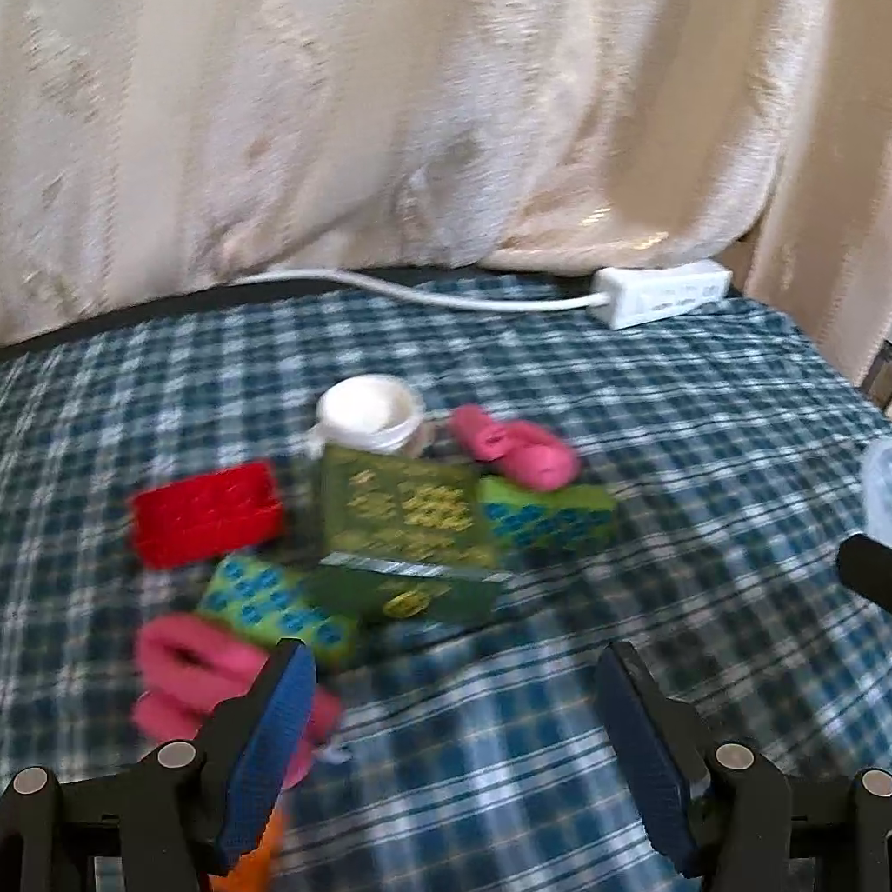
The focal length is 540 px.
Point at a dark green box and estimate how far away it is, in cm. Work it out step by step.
Location: (404, 528)
Edge pixels: (320, 528), (495, 547)
Apparent span = √((495 - 320)² + (547 - 528)²) = 176 px
Physical span ≈ 6.4 cm
Distance from the camera = focal length · physical span / apparent span = 540 · 6.4 / 176 = 19.6 cm
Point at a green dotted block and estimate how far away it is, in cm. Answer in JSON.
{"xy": [255, 599], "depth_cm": 19.1}
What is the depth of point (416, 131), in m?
0.29
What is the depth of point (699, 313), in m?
0.46
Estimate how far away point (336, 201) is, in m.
0.35
